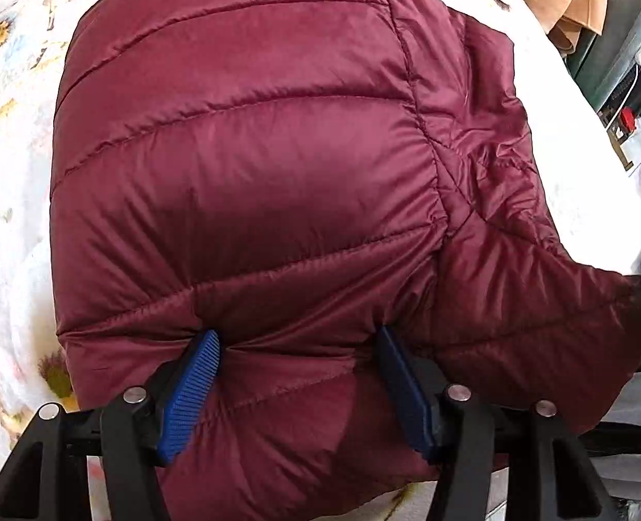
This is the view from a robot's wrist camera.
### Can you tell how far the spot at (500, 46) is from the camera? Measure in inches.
5.0

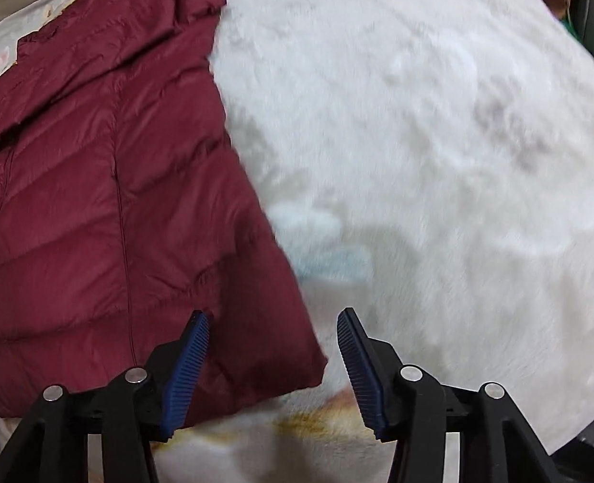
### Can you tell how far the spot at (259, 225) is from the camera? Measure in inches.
5.5

